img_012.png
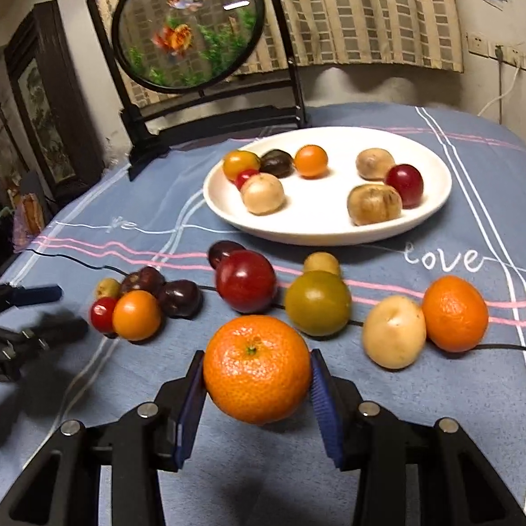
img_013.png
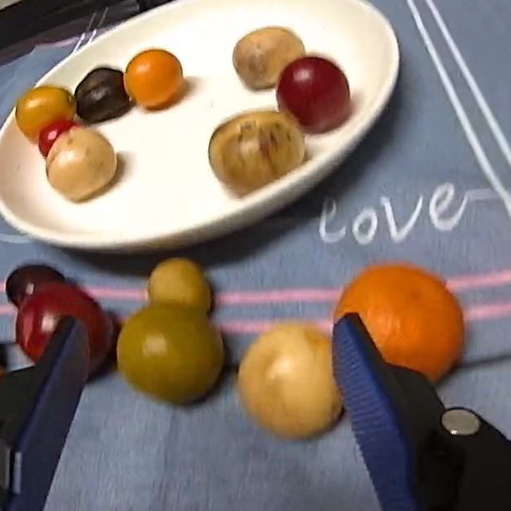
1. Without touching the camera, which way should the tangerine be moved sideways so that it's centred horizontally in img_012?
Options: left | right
right
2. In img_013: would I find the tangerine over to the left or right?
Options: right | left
left
